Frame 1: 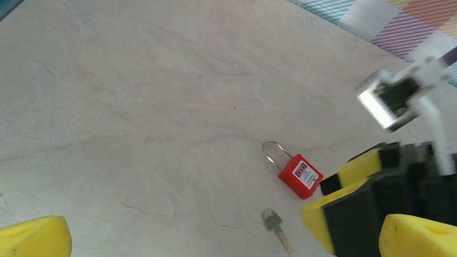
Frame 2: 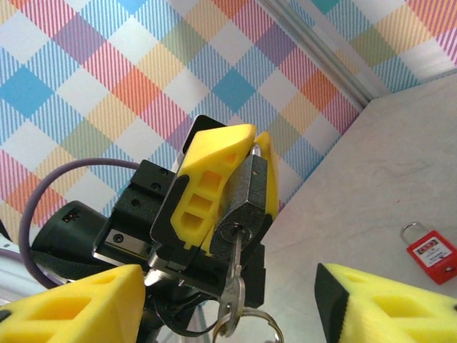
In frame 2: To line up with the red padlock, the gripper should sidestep right.
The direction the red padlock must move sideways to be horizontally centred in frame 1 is left.
